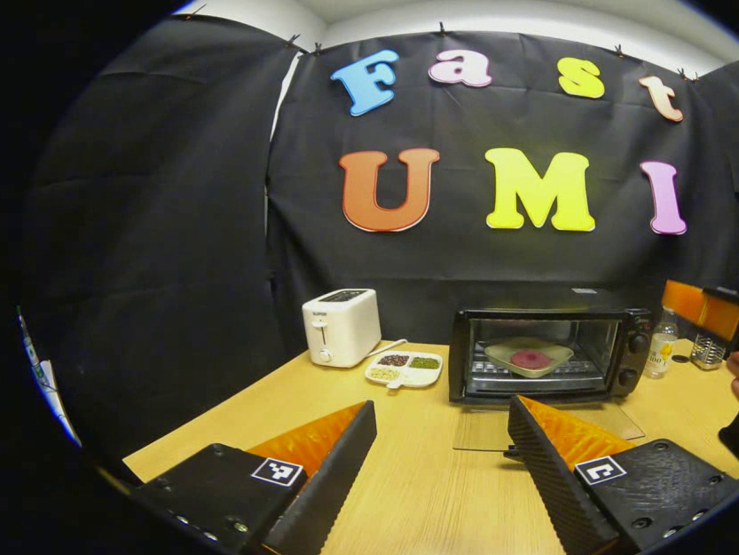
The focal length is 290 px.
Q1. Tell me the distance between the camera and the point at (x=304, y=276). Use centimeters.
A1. Estimated at 98.2 centimetres.

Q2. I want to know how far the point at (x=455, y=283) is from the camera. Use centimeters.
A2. Looks like 80.3 centimetres.

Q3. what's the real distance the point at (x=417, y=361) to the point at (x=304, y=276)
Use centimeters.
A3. That's roughly 55.9 centimetres.

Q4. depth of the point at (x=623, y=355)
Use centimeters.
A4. Around 28.7 centimetres.

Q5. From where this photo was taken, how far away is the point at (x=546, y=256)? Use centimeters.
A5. Depth: 70.8 centimetres.

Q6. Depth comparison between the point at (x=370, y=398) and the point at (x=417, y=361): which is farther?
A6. The point at (x=417, y=361) lies farther out.

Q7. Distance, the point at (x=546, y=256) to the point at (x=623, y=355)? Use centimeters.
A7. approx 49.1 centimetres

